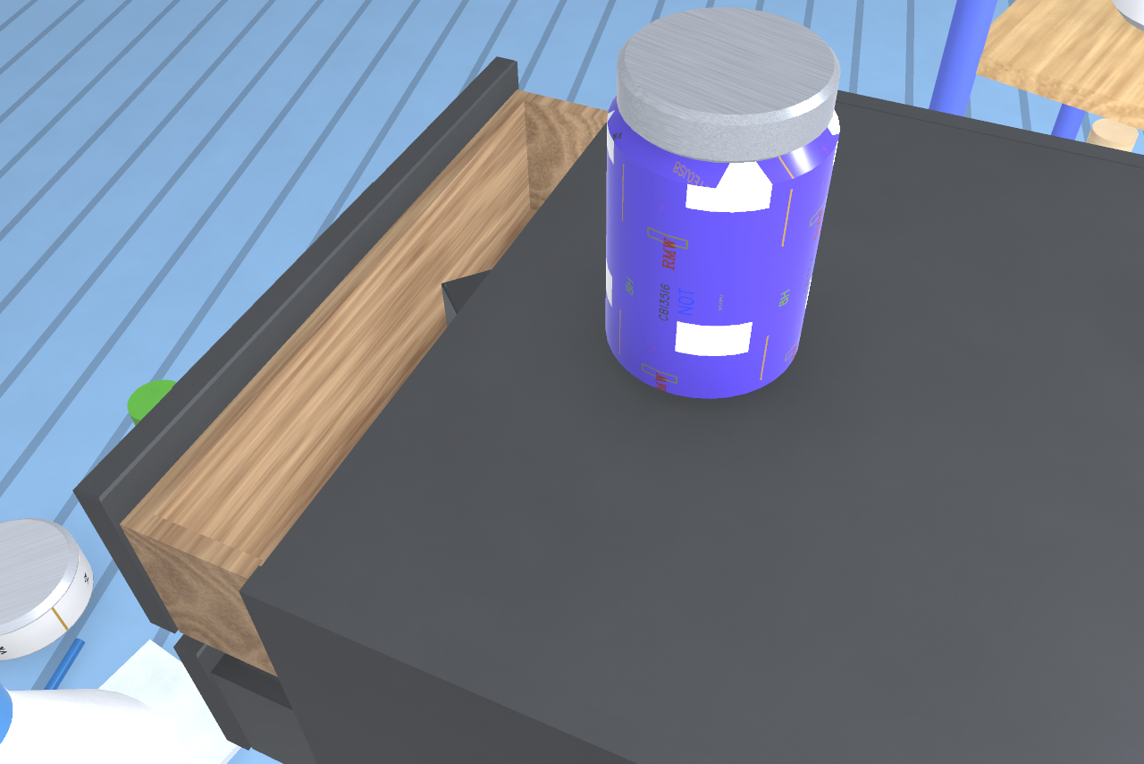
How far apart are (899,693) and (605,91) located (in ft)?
2.83

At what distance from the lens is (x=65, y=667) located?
2.037ft

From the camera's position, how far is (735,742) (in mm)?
271

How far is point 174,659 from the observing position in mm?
623

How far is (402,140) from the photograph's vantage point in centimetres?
100.2

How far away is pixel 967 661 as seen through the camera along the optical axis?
28.6 cm

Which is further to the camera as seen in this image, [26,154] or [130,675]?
[26,154]

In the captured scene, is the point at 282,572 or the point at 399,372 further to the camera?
the point at 399,372

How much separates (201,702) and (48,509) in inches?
7.88

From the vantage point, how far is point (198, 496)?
37.9 cm

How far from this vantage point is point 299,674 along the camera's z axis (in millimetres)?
331

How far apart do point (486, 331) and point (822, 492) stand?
0.13 m

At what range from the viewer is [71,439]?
750mm

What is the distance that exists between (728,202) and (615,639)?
124 millimetres

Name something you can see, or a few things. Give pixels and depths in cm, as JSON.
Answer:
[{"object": "jar", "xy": [716, 197], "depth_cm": 28.7}]

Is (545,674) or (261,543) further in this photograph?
(261,543)

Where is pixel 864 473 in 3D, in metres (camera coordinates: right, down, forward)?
(0.092, 0.029, 0.331)

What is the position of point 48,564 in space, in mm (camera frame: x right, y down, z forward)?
(-316, 110, 635)
